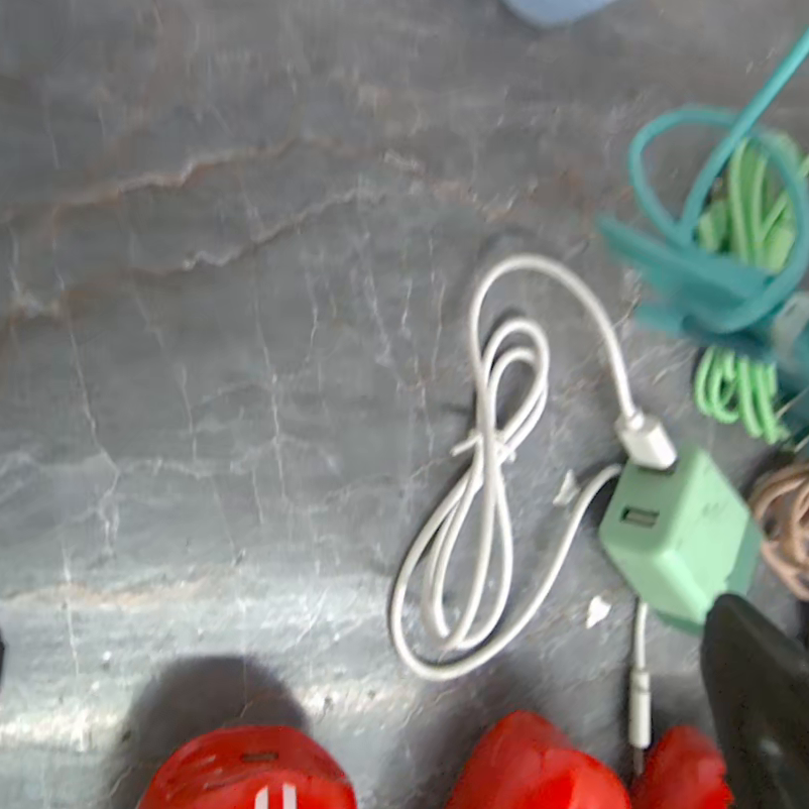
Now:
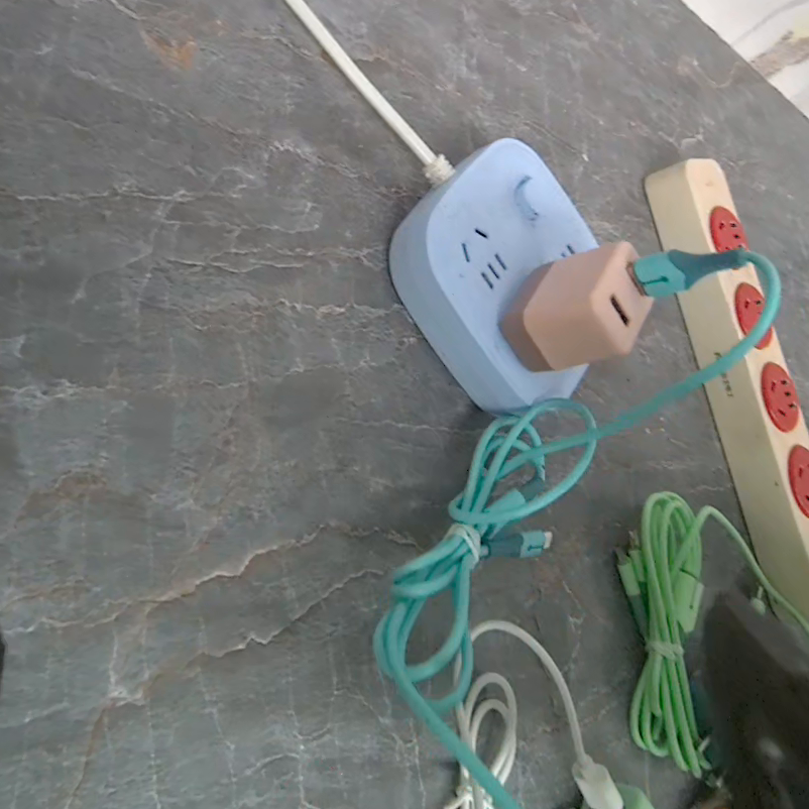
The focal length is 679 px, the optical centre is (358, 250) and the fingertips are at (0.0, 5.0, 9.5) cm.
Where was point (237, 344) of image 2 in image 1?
out of view
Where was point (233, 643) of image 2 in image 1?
[177, 260]
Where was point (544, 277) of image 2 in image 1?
out of view
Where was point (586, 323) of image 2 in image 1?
out of view
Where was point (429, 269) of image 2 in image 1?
out of view
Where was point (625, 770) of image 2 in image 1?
[683, 431]
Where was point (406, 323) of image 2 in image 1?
out of view
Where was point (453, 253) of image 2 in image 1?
out of view
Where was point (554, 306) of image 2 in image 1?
out of view
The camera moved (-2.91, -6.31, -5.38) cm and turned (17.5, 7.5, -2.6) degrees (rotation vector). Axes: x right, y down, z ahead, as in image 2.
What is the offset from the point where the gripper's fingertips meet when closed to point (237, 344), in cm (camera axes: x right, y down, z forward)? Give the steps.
Same point in image 1: out of view, so can't triangulate
Depth ≈ 23.4 cm
Right of the camera ≈ -4.2 cm
Down from the camera ≈ 3.0 cm
Offset = (right, down, depth) - fingertips = (-4.2, 3.0, 23.4) - (0.0, 5.0, 9.5) = (-4.2, -2.0, 13.9) cm
Between the fingers? no
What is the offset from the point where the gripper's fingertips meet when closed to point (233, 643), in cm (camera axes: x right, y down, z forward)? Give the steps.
Same point in image 1: (177, 260)
Lens distortion: small
Corrected for the turn = (177, 260) rotated by (-17.5, -7.5, 2.6) degrees = (59, 470)
Disparity in x = 59 - 233 = -174 px
Pixels from centre = 59 - 358 = -299 px
Depth = (focal length × move right - pixels from centre × move ahead) / disparity = (679 × (-2.91) - (-299) × (-5.38)) / (-174) = (-1975.89 - 1608.62) / (-174) = -3584.51 / (-174) = 20.6 cm
Right of the camera ≈ -3.8 cm
Down from the camera ≈ 11.2 cm
Offset = (right, down, depth) - fingertips = (-3.8, 11.2, 20.6) - (0.0, 5.0, 9.5) = (-3.8, 6.2, 11.1) cm
Between the fingers? no
